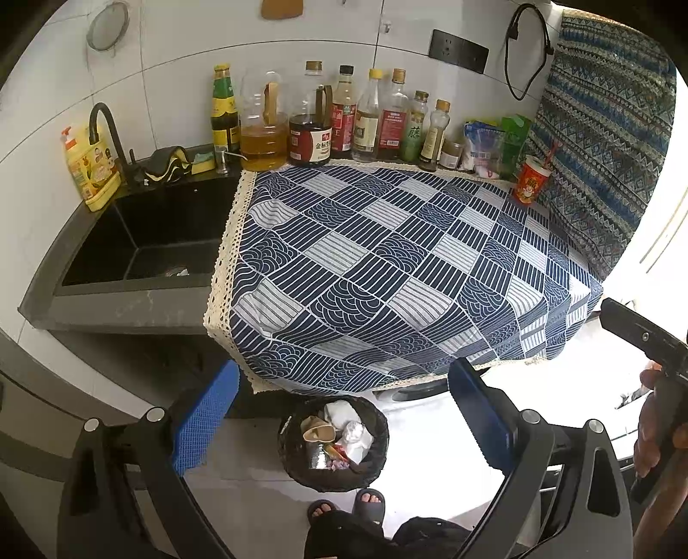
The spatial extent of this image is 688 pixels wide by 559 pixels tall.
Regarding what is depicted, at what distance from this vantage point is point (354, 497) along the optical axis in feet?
2.692

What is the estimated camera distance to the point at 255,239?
406 millimetres

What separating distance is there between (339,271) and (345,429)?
15.78 inches

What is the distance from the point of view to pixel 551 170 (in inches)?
21.19

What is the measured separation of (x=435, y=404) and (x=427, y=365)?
719mm

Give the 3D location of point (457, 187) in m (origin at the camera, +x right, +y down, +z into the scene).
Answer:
(0.284, -0.253, 0.598)

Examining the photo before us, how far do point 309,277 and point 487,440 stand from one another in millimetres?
325

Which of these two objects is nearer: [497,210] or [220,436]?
[497,210]

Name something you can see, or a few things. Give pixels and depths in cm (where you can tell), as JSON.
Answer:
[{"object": "straw", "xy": [552, 152]}, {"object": "black sink", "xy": [142, 241], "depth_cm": 60.4}, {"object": "black bag", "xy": [297, 471], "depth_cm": 47.5}, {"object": "blue checked cloth", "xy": [386, 267], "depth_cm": 39.9}]

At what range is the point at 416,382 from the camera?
603 mm

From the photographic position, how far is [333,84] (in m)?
0.496

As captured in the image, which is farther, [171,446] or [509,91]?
[509,91]

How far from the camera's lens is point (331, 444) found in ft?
1.833

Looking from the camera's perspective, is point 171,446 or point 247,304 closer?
point 171,446

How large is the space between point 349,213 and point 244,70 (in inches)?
17.67

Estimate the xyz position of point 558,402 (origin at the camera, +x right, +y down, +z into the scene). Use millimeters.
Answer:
(1190, 645, 1021)

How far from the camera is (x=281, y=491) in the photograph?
0.801 m

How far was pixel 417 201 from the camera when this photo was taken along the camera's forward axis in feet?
1.727
